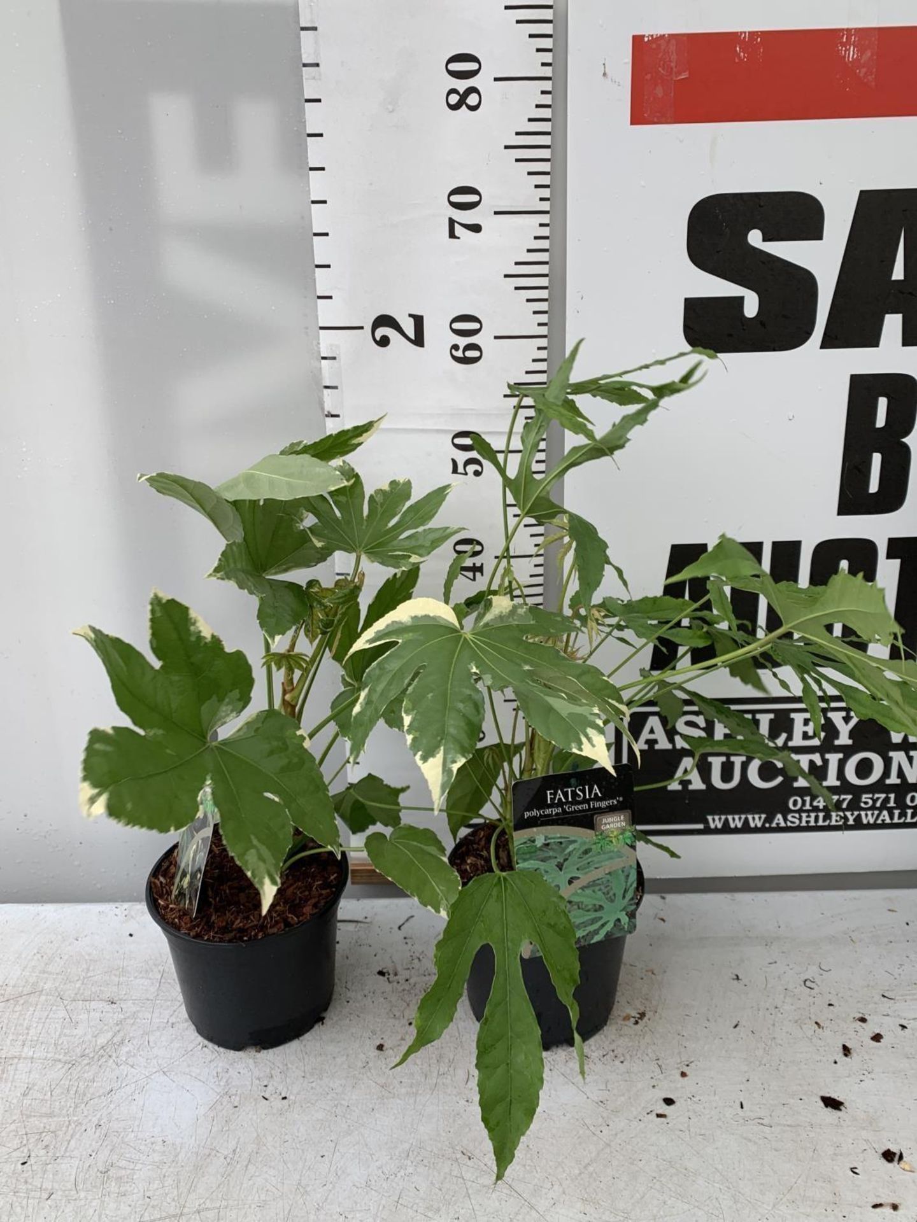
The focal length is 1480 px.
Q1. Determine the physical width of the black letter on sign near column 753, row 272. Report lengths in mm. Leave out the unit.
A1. 100

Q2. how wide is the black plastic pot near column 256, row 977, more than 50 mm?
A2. Yes.

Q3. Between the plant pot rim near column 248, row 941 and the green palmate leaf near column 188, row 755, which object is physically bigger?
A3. green palmate leaf

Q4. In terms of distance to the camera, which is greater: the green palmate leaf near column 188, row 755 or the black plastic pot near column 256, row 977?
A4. black plastic pot

